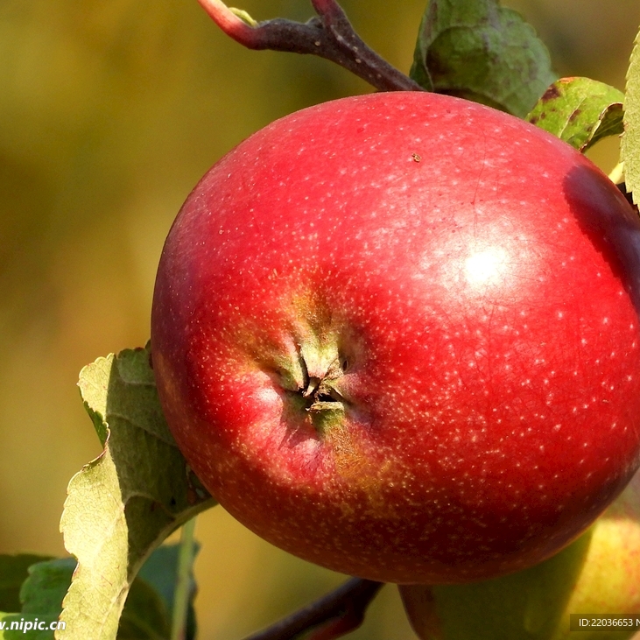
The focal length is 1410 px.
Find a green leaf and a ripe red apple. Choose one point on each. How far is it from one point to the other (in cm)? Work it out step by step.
Green leaf: pixel (580, 111), depth ≈ 23.4 cm
Ripe red apple: pixel (410, 336), depth ≈ 19.3 cm
Gap in the image plane ≈ 4.8 cm
Depth gap = 23.4 - 19.3 = 4.1 cm
Total distance = sqrt(gap in the image plane^2 + depth gap^2) = sqrt(4.8^2 + 4.1^2) = 6.3 cm
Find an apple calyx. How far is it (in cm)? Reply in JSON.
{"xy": [317, 383], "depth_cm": 20.0}
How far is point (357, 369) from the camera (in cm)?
19.8
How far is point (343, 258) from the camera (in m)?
0.195
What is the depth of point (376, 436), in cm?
19.7
